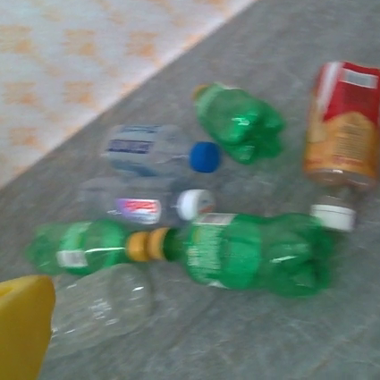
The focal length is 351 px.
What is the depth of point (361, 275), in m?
0.257
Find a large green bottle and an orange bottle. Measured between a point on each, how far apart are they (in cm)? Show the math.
Large green bottle: at (256, 255), depth ≈ 24.8 cm
Orange bottle: at (345, 130), depth ≈ 26.1 cm
Difference across the image ≈ 11.3 cm
Depth difference = 26.1 - 24.8 = 1.3 cm
Distance = sqrt(difference across the image^2 + depth difference^2) = sqrt(11.3^2 + 1.3^2) = 11.4 cm
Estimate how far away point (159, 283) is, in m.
0.351
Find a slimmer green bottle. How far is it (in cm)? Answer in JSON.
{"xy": [77, 246], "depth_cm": 35.8}
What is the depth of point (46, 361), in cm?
37.7
